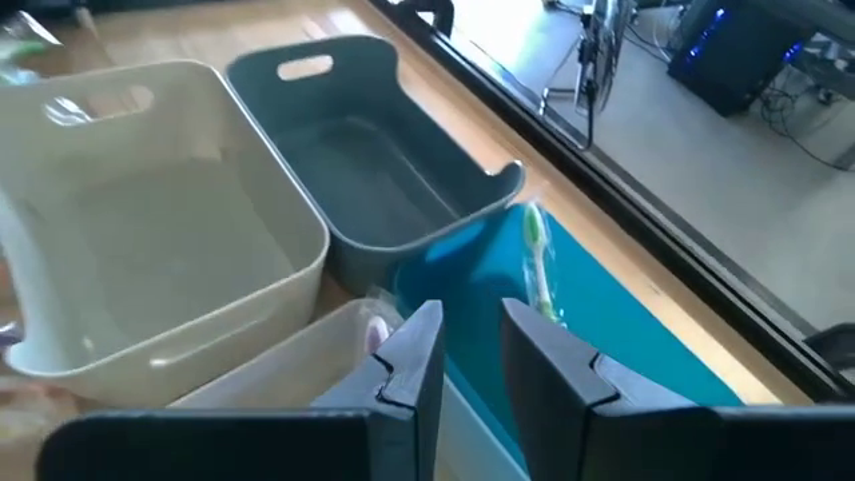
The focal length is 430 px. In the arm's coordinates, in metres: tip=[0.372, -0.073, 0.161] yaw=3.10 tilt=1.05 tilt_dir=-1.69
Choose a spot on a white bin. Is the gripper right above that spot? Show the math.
White bin: at (164, 235)
Where the gripper would land: (412, 464)
Gap right in the picture ≈ -0.177 m
Gap up in the picture ≈ 0.132 m
Picture right, in the arm's axes = (cos(yaw), sin(yaw)) = (cos(3.10), sin(3.10)) = (-0.999, 0.042)
Picture up, in the arm's axes = (-sin(yaw), cos(yaw)) = (-0.042, -0.999)
Move = gap right · picture right + gap up · picture up = -0.177 · (-0.999, 0.042) + 0.132 · (-0.042, -0.999) = (0.171, -0.139) m
Target = tip + move = (0.372, -0.073) + (0.171, -0.139) = (0.543, -0.212) m
Length of the move = √(0.171² + (-0.139)²) = 0.220 m
Lined up (within 0.02 m)? 0.220 ≥ 0.02, so no
